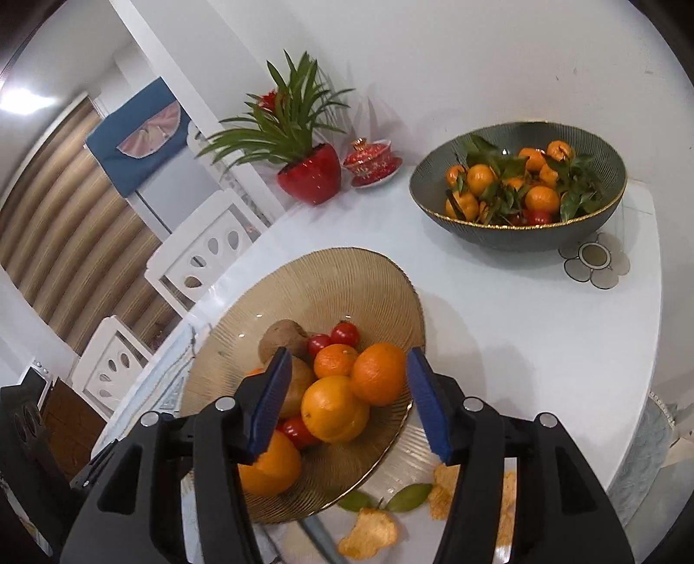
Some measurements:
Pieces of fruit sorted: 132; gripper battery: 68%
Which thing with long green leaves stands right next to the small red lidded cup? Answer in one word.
Plant
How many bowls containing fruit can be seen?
There are two bowls containing fruit.
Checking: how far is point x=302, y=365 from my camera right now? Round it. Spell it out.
nine inches
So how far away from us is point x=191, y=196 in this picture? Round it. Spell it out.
thirty-nine inches
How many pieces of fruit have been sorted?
132 pieces of fruit have been sorted.
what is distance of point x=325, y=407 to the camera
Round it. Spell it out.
seven inches
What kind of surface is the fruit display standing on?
A white table
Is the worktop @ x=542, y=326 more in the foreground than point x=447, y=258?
yes
